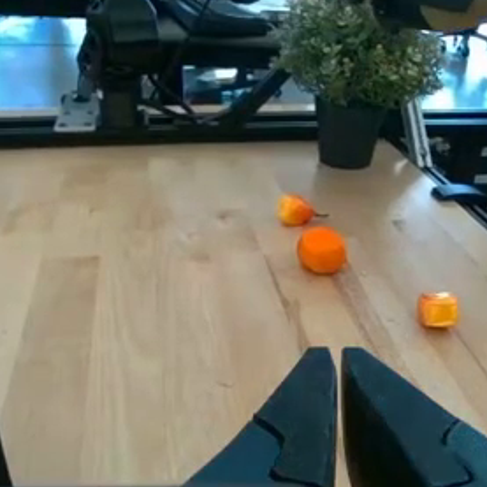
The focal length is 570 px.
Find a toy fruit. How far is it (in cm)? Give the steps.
Pixel: (322, 255)
Opposite edges: (298, 250), (345, 250)
Span in the image = 345 - 298 = 47 px
Actual span ≈ 3.9 cm
Depth = focal length × actual span / span in the image = 570 × 3.9 / 47 = 47.3 cm
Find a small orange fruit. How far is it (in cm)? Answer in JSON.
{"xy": [296, 210], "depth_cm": 54.5}
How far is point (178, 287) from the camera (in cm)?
45.4
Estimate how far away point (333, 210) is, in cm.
59.2
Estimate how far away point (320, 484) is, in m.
0.060
